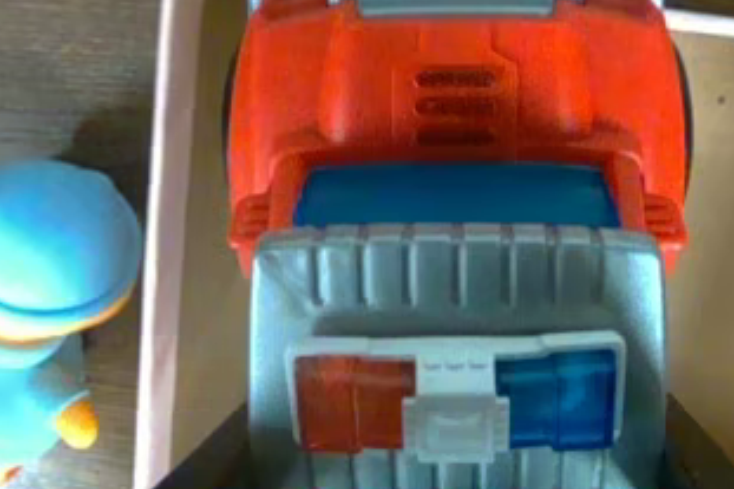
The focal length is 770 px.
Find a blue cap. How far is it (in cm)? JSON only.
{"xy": [38, 242], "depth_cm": 20.0}
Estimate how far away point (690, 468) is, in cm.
7.2
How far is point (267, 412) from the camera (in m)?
0.08
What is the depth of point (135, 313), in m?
0.25
